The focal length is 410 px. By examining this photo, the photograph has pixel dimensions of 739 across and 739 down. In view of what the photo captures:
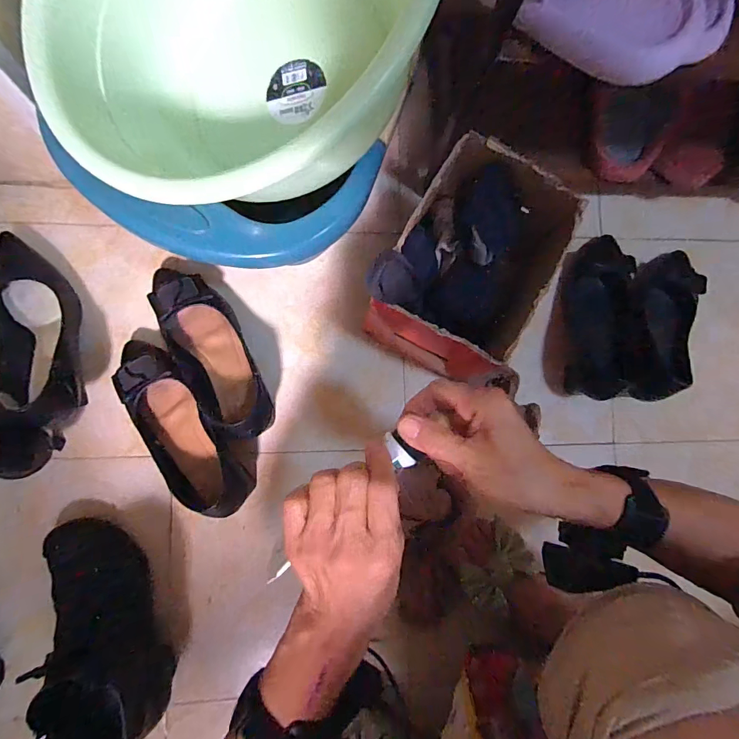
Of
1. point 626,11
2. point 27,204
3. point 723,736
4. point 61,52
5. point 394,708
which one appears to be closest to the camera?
point 723,736

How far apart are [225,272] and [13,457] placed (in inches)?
11.91

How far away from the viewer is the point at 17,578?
50.3 centimetres

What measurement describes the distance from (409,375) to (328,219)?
0.764 ft

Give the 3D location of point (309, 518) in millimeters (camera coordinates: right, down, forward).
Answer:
(-36, 89, 246)

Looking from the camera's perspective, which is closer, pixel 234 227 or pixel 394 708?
pixel 234 227

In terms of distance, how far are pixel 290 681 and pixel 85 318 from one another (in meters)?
0.481

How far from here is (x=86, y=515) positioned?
49.5 centimetres

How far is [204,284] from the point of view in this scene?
52.8 centimetres

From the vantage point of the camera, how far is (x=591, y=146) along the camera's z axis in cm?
55.8

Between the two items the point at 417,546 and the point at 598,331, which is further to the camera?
the point at 598,331

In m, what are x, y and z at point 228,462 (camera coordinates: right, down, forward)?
(-0.160, 0.106, 0.469)

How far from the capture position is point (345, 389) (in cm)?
55.3

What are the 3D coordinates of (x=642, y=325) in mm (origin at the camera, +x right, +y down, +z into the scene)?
(357, -58, 540)

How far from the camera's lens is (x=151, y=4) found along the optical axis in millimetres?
402

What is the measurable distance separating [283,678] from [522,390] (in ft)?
1.506

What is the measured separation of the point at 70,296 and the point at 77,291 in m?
0.011

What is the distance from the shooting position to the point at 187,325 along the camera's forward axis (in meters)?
0.525

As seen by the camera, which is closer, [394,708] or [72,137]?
[72,137]

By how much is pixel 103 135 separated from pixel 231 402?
28.6 centimetres

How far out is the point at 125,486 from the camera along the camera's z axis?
513 millimetres

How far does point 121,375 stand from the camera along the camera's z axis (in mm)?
493

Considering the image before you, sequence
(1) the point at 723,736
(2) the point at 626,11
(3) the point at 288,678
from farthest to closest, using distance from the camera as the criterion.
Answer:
(2) the point at 626,11, (3) the point at 288,678, (1) the point at 723,736
